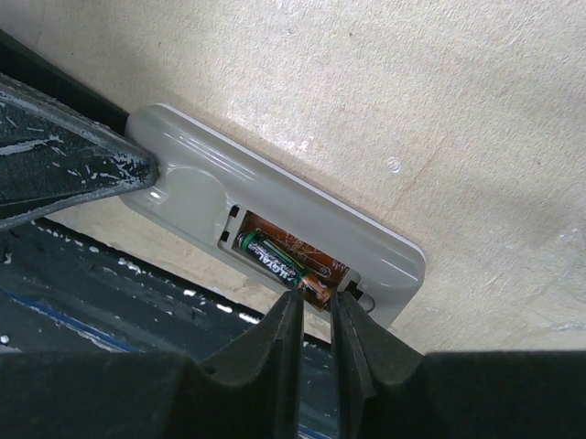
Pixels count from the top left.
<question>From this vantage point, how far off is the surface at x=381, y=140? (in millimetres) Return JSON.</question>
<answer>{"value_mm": 146}</answer>
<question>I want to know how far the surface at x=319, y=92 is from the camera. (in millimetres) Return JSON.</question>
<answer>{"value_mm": 147}</answer>
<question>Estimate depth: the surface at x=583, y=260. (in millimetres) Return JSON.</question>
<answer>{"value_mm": 139}</answer>
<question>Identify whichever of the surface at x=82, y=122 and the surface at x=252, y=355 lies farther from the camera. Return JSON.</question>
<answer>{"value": "surface at x=82, y=122"}</answer>
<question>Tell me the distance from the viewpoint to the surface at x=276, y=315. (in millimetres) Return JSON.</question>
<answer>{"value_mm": 114}</answer>
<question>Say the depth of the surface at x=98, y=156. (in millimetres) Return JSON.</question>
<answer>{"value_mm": 138}</answer>
